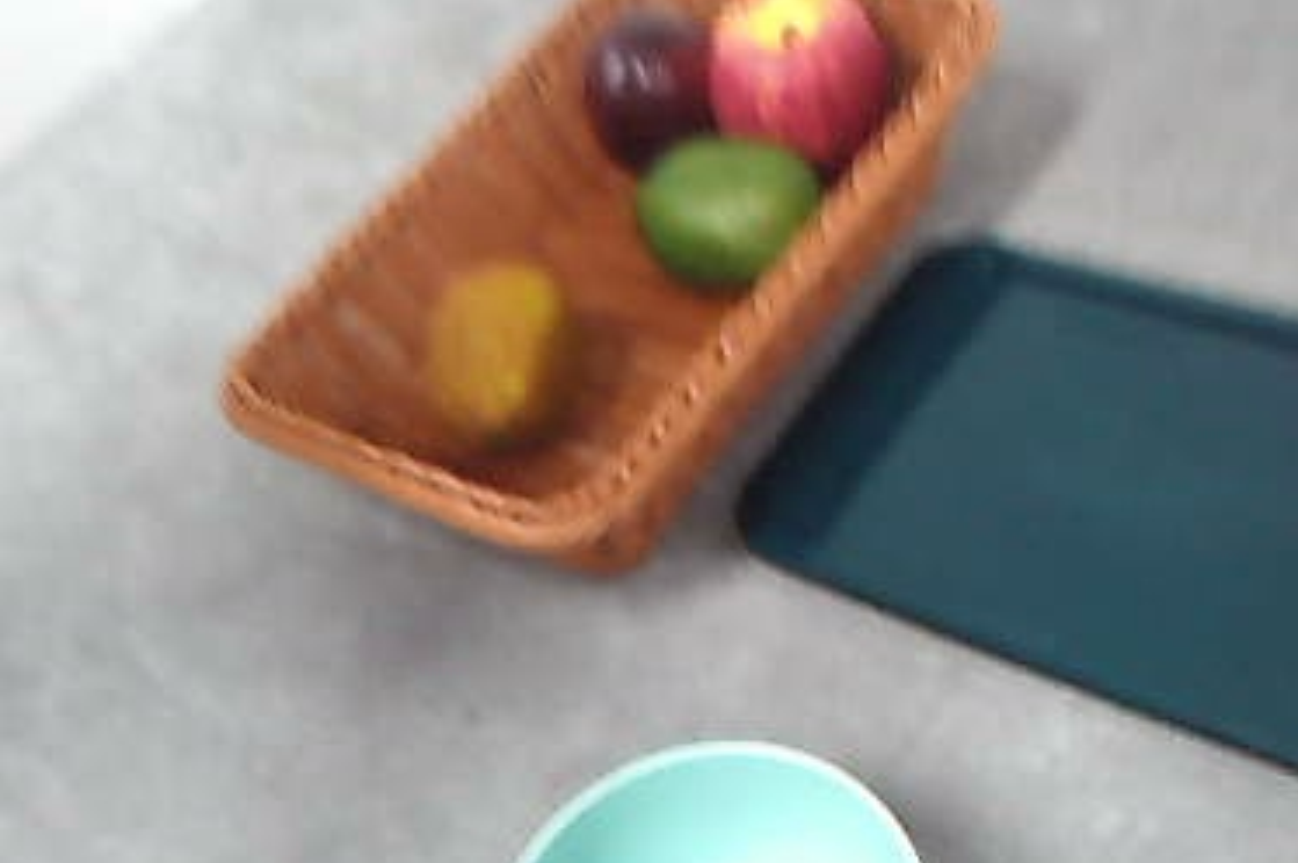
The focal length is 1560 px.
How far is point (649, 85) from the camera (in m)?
0.617
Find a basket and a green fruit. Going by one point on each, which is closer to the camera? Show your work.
Basket: pixel (520, 186), depth: about 65.2 cm
Green fruit: pixel (729, 203), depth: about 57.4 cm
Depths: 57.4 < 65.2
Answer: green fruit
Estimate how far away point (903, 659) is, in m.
0.506
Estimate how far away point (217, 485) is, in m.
0.642
